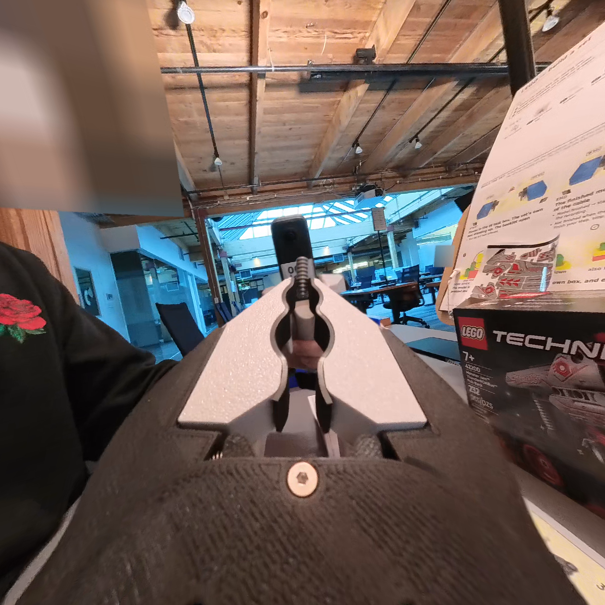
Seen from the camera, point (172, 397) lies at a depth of 70 mm.
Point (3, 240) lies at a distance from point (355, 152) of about 5393 mm.
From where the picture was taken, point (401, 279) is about 4343 mm away.
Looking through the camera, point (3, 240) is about 673 mm away.
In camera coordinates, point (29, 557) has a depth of 222 mm.
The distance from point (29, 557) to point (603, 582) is 416 mm.
